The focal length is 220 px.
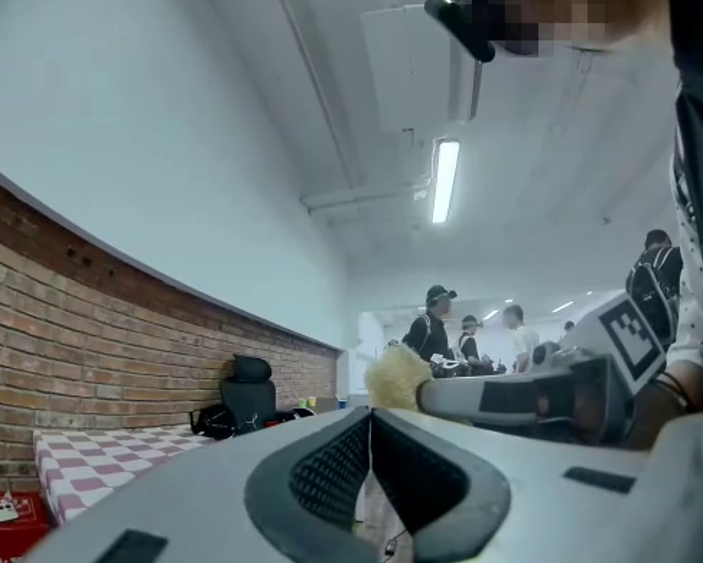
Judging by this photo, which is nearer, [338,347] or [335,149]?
[335,149]

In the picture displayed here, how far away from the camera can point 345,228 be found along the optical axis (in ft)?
11.165

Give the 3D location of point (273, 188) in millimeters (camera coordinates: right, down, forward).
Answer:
(-681, -817, 1802)

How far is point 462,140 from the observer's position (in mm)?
2024

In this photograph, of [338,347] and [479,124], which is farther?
[338,347]

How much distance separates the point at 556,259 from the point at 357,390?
4496 millimetres

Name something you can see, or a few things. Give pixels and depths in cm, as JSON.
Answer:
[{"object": "sponge", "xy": [397, 377], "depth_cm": 15.1}]

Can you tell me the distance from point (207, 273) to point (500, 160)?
10.413 feet

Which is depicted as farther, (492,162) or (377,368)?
(492,162)

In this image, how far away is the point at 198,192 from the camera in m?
1.029

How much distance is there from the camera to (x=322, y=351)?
2.856m

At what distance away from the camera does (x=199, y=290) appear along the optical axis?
3.317 ft

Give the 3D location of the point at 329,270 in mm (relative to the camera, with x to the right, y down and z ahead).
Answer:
(-311, -157, 3113)

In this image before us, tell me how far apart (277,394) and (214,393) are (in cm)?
72.6

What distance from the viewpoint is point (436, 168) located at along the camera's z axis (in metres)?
1.992

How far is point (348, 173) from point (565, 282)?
4227 millimetres

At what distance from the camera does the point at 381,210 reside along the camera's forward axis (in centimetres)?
301.4

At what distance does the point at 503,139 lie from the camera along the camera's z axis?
6.277 feet
